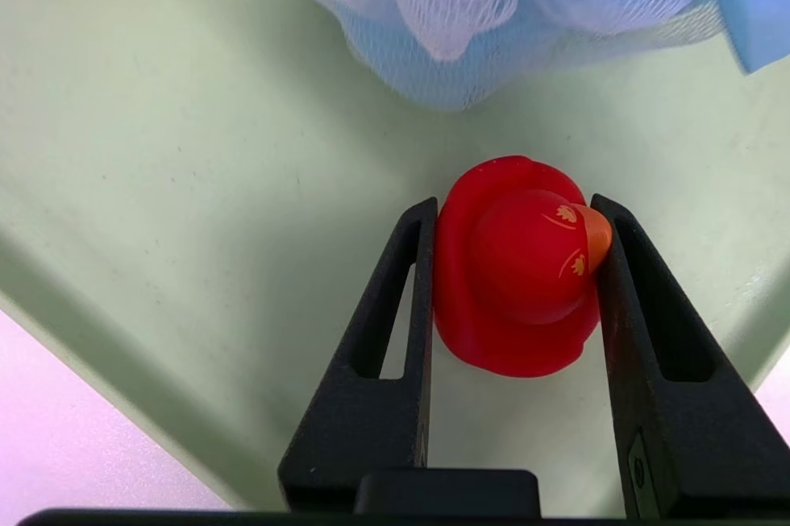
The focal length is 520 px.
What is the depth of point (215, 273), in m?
0.13
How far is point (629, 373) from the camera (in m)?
0.08
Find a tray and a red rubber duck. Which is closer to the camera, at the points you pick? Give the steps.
Tray: at (190, 164), depth ≈ 13.3 cm
Red rubber duck: at (523, 241), depth ≈ 10.0 cm
Compare the depths: 10.0 < 13.3
Answer: red rubber duck
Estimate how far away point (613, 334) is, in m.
0.09
